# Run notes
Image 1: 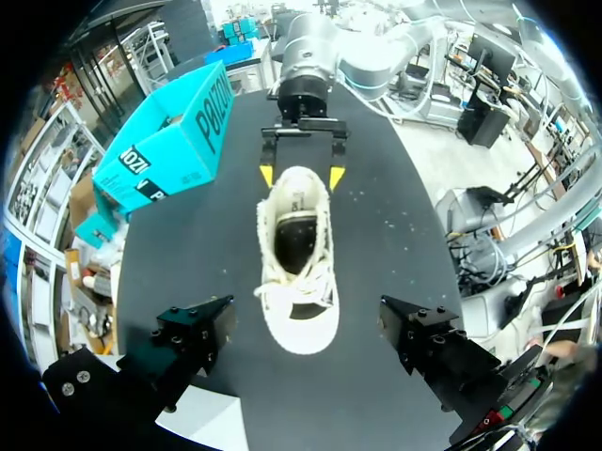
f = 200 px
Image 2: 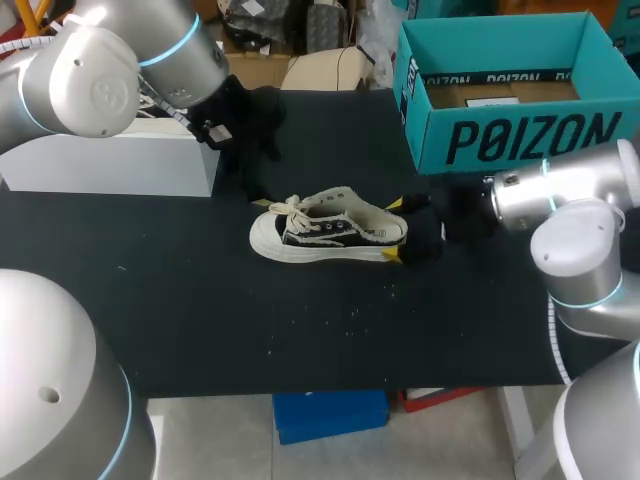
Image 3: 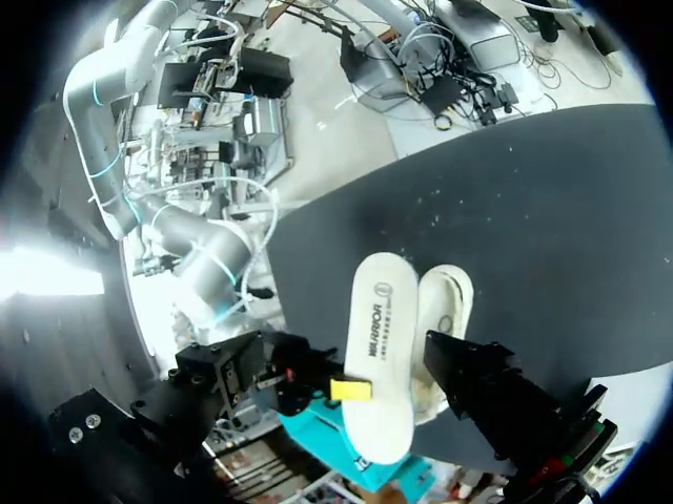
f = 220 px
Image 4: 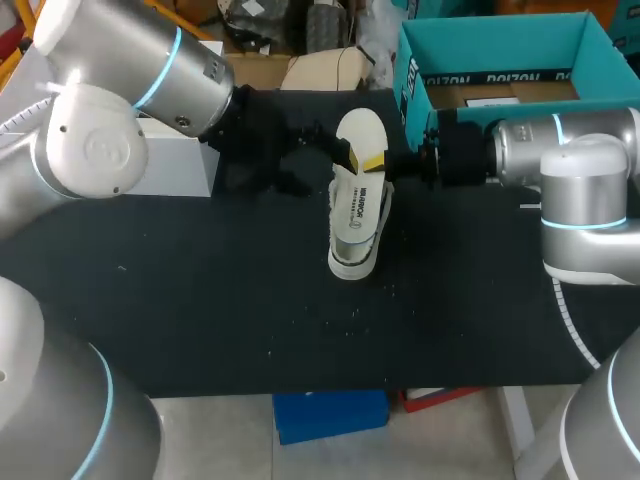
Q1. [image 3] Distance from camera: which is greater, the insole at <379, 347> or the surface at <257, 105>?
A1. The surface at <257, 105>

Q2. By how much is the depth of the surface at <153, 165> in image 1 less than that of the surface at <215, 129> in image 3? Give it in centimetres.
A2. 122.6 cm

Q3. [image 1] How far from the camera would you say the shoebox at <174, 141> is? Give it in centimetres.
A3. 25.1 cm

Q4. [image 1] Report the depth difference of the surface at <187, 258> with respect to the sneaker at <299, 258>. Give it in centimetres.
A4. 8.3 cm

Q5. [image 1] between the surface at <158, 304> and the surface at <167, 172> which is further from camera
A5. The surface at <167, 172>

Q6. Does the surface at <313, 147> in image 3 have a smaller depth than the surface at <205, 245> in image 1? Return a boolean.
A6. False

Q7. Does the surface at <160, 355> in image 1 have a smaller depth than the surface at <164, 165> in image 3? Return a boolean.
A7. True

